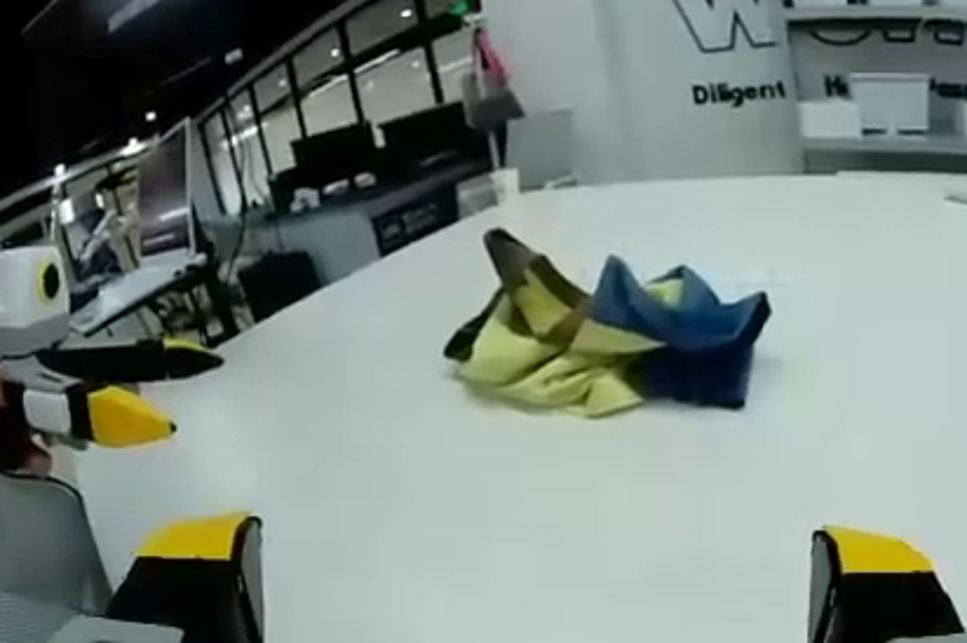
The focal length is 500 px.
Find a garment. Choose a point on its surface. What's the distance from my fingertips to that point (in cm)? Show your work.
Where the fingertips would meet: at (568, 506), depth ~ 12.8 cm
Garment: at (550, 343), depth ~ 37.3 cm
Forward = object depth - fingertip depth = 37.3 - 12.8 = 24.5 cm
Right of the fingertips ~ 0.6 cm
Down from the fingertips ~ -2.5 cm
Straight-line distance = sqrt(forward**2 + right**2 + down**2) = sqrt(24.5**2 + 0.6**2 + (-2.5)**2) = 24.6 cm
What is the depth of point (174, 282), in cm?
66.0
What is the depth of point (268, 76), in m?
4.94
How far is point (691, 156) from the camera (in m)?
2.62
